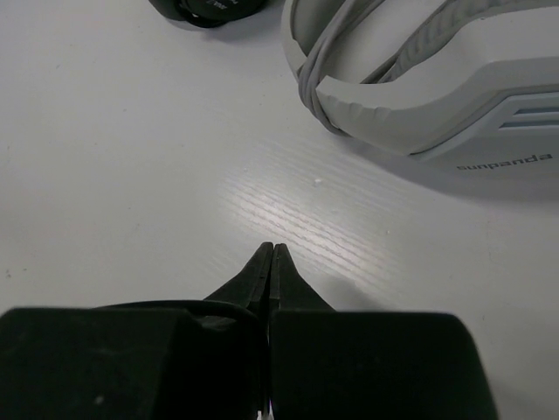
What's the distance to point (293,27) from the camera position?
20.5 centimeters
Please tell me the depth of point (444,268) as seen from the camera.
19.0 centimeters
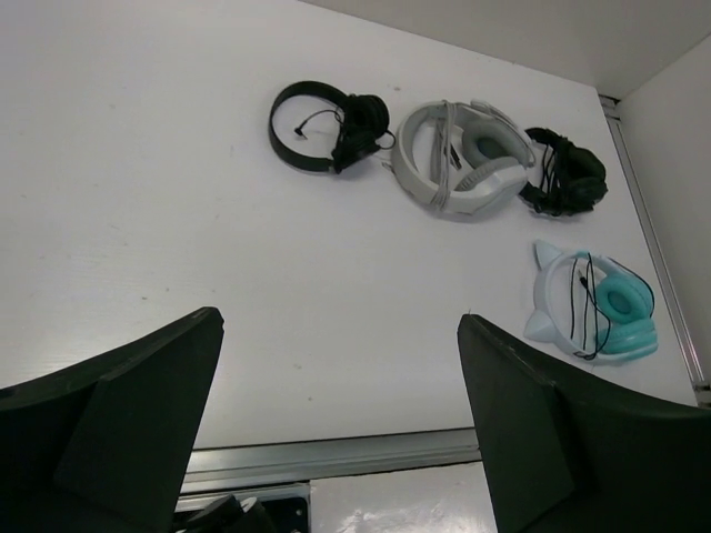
What's the distance to point (371,506) from the camera position?
49.0 centimeters
Please tell me the depth of point (251,403) as seen from the camera.
48.6 centimeters
